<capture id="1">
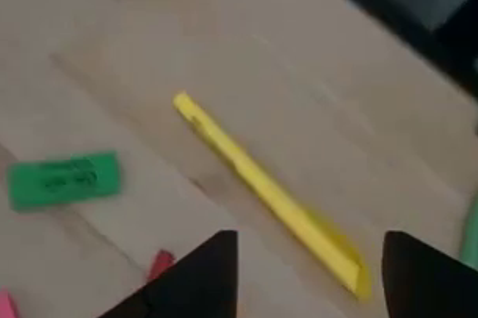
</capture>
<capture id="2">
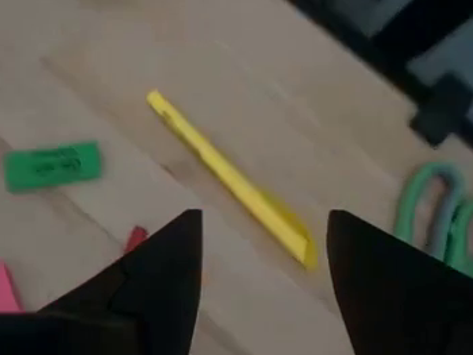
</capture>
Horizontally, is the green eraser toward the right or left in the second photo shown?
Left
